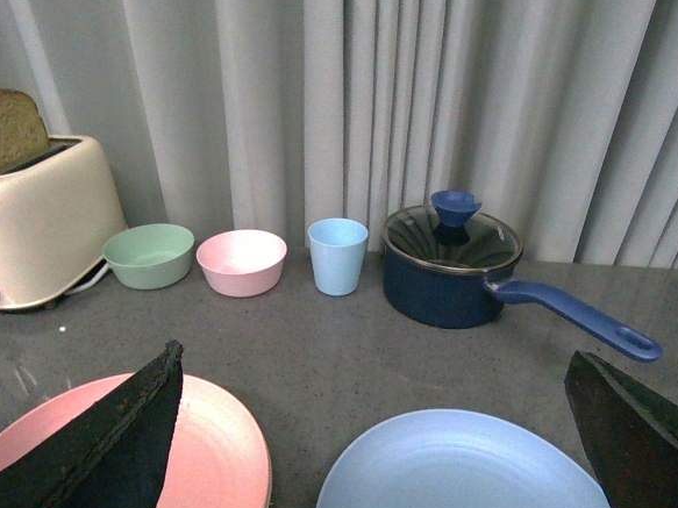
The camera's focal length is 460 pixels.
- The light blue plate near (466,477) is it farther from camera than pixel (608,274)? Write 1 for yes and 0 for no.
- 0
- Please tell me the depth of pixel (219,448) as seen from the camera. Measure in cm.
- About 37.9 centimetres from the camera.
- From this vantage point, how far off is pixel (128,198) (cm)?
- Close to 72.9 centimetres.
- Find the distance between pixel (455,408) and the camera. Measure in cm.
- 44.4 centimetres.
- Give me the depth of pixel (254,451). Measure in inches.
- Roughly 14.3 inches from the viewpoint.
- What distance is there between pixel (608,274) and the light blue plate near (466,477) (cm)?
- Somewhere around 42.8 centimetres.
